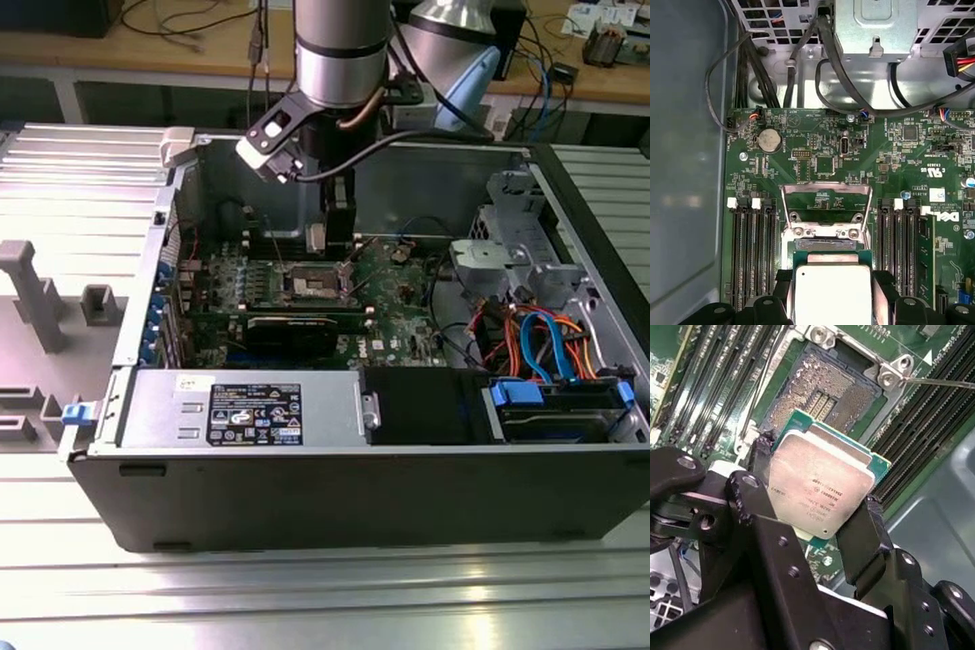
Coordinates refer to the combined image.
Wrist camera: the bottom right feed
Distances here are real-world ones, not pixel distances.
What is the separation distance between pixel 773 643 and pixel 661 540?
0.051 metres

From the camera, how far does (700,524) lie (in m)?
0.104

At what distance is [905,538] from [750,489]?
0.514 feet

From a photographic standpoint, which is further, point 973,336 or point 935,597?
point 973,336

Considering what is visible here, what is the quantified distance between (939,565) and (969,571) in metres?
0.021

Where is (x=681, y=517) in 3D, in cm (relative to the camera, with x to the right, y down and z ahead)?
(-3.9, 0.9, 10.1)

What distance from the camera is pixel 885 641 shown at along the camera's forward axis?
0.280ft

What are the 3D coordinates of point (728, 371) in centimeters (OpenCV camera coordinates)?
(-4.8, -6.5, 19.5)

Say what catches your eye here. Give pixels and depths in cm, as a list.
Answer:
- cpu (822, 492): 14.6 cm

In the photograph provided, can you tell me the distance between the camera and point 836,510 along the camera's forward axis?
151 mm

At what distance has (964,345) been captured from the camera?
199 millimetres

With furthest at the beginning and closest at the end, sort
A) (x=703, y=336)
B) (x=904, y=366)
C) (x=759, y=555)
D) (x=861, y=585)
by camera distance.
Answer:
(x=904, y=366) → (x=703, y=336) → (x=861, y=585) → (x=759, y=555)

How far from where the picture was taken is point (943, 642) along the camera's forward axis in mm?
86

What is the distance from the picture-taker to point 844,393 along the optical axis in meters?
0.207

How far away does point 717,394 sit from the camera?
0.660 ft

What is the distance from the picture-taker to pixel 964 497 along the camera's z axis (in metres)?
0.209

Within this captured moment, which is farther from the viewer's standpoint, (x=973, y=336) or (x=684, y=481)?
(x=973, y=336)
